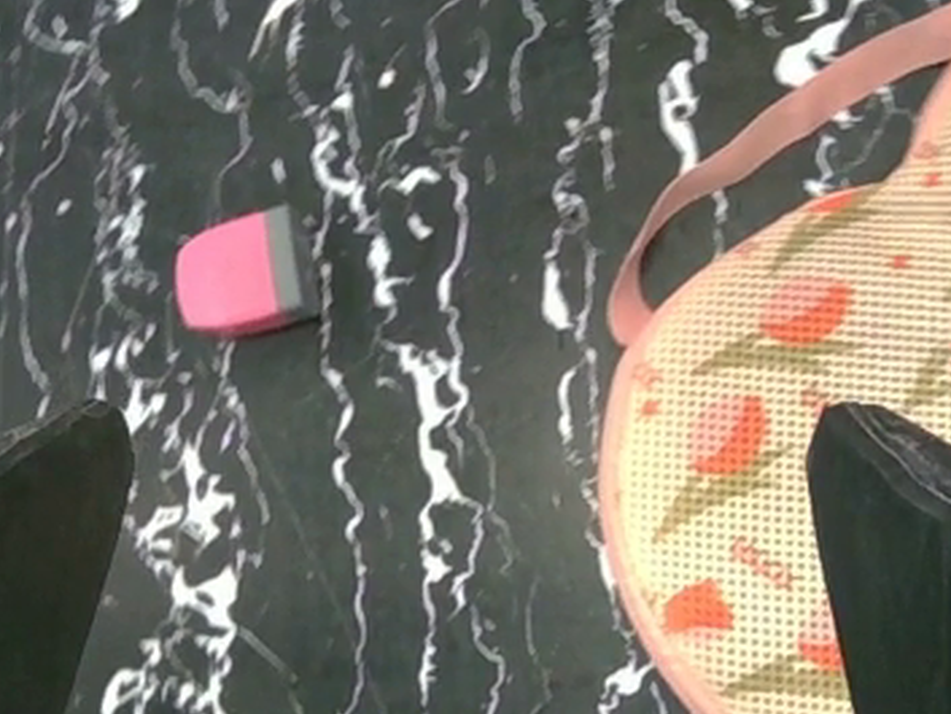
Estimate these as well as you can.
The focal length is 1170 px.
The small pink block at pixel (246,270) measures 56 millimeters across.
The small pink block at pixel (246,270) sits 455 millimeters from the camera.
